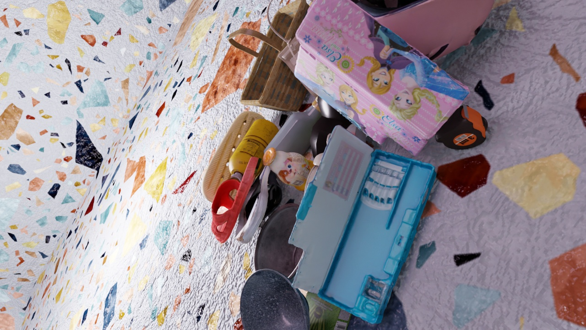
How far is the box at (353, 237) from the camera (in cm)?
58.4
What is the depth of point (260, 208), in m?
0.81
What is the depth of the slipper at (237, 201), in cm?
83.2
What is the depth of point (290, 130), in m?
0.82
